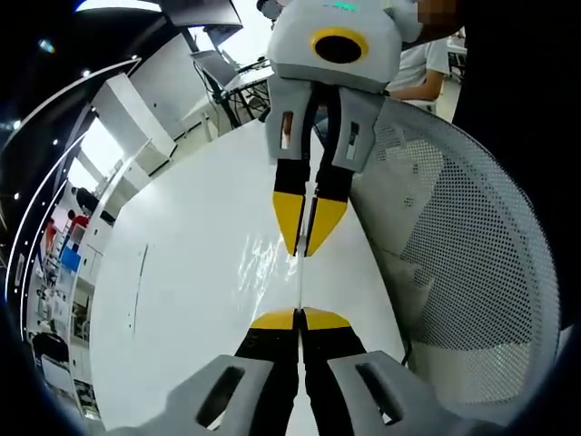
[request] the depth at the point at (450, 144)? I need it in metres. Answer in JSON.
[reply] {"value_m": 0.140}
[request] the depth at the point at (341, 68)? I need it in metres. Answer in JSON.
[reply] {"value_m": 0.084}
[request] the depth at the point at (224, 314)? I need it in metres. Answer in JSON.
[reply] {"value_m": 0.270}
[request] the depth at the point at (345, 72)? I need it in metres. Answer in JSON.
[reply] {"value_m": 0.085}
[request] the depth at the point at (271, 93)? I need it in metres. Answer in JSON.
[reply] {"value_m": 0.107}
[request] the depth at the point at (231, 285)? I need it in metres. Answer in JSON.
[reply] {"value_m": 0.298}
